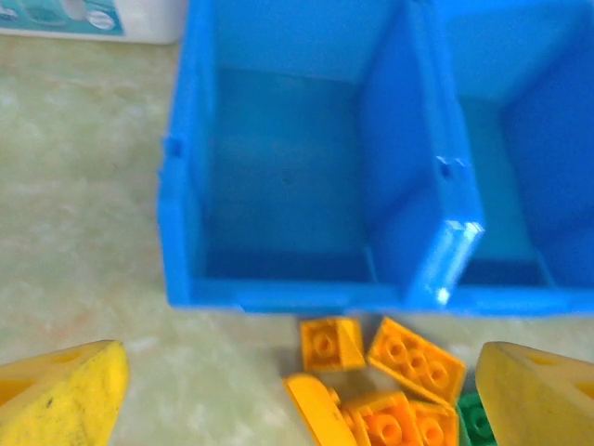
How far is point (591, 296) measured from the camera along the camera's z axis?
0.25m

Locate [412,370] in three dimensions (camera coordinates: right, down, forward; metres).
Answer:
(0.079, 0.100, 0.247)

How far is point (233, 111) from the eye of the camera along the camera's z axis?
319 mm

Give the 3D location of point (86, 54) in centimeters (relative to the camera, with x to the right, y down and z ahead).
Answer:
(-18.6, -14.8, 31.9)

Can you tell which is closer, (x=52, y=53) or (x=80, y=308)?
(x=80, y=308)

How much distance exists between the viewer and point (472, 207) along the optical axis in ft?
0.64

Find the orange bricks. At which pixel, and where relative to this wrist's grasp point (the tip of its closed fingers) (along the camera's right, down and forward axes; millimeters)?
(408, 358), offset (76, 64, 155)

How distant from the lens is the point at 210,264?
0.880ft

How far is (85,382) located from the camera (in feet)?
0.25

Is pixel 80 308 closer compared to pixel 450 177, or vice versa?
pixel 450 177

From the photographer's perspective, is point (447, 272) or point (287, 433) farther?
point (287, 433)

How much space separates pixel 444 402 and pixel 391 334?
5.4 cm

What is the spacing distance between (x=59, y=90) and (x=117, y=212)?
124mm

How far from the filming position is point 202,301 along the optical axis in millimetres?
206

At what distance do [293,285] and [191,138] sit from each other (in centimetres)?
10.2

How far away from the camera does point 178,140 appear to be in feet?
0.59

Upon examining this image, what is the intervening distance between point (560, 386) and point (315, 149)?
0.27 m

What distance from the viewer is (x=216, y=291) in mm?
210
